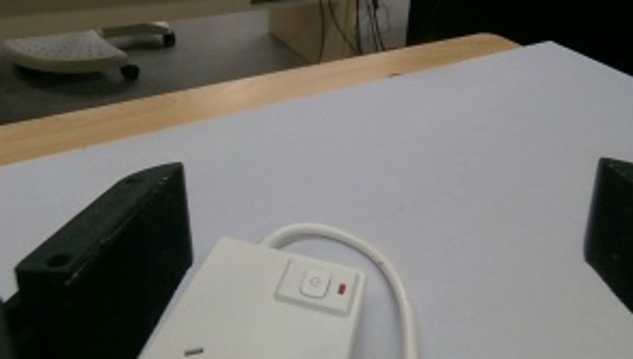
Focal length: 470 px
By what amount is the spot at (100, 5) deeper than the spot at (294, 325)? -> 103.7 cm
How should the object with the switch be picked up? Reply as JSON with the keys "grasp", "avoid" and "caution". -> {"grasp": "hold the body firmly by its two long sides", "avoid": "pressing the switch or pulling on the cable", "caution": "lift slowly, as the attached cable may drag or catch"}
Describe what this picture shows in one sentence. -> A white power strip with a switch and a curved white cable lies on a pale surface over a wooden table, between two dark gripper fingers.
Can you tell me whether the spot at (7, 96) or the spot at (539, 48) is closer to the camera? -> The spot at (539, 48)
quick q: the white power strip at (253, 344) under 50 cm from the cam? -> Yes
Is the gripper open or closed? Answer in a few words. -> The gripper is open.
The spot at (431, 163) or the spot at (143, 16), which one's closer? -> The spot at (431, 163)
